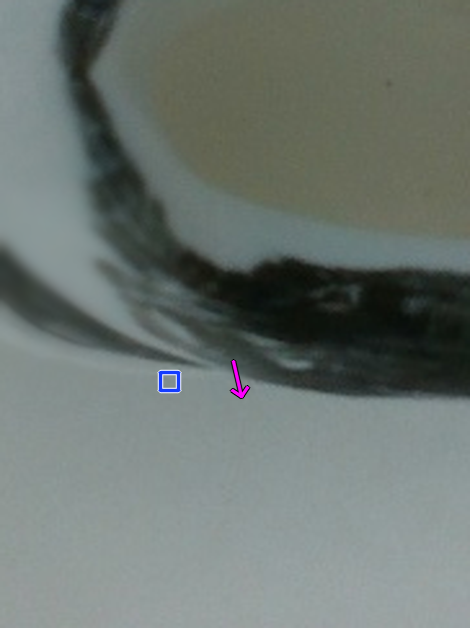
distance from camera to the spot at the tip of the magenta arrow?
Roughly 207 millimetres

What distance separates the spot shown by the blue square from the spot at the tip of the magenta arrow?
Roughly 13 millimetres

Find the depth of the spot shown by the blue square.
Roughly 204 millimetres

